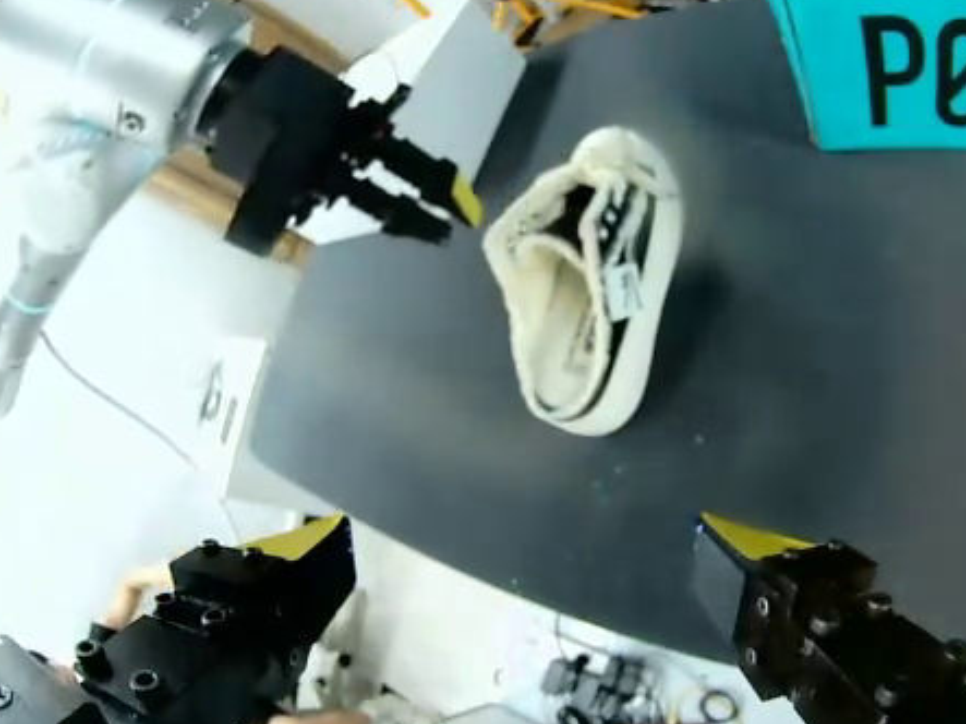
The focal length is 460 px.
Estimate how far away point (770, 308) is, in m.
0.285
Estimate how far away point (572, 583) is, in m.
0.301
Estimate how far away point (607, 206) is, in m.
0.280
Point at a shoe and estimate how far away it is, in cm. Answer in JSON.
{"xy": [616, 232], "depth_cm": 29.2}
